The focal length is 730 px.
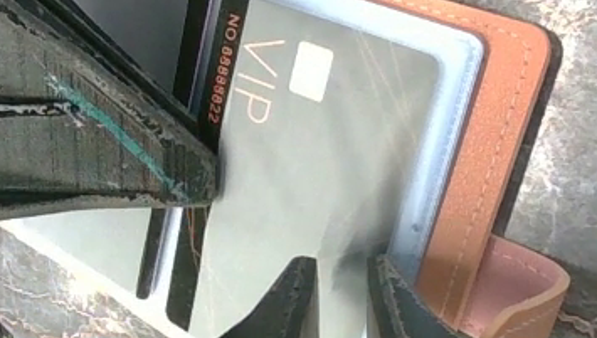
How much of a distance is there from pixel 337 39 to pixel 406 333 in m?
0.072

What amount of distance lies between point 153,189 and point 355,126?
0.050 metres

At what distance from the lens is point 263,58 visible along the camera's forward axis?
0.162 metres

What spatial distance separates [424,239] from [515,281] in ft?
0.064

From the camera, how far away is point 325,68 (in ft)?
0.502

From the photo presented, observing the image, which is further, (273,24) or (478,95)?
(273,24)

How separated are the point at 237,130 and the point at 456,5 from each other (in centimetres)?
5.8

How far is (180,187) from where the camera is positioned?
0.551ft

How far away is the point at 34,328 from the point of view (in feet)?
0.799

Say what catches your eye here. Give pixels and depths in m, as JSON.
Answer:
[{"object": "card holder", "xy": [498, 120], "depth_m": 0.132}, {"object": "dark grey VIP card", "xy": [313, 135], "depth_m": 0.156}]

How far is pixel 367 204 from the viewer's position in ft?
0.493

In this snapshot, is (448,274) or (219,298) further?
(219,298)

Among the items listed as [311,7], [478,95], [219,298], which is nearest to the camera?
[478,95]

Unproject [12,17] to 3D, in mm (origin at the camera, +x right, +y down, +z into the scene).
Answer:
(-55, -29, 145)

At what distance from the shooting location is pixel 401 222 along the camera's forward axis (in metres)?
0.146

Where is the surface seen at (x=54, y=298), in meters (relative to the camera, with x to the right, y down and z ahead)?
(-0.077, 0.041, 0.234)

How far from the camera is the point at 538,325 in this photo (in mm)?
133

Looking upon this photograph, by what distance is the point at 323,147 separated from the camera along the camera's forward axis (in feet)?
0.509
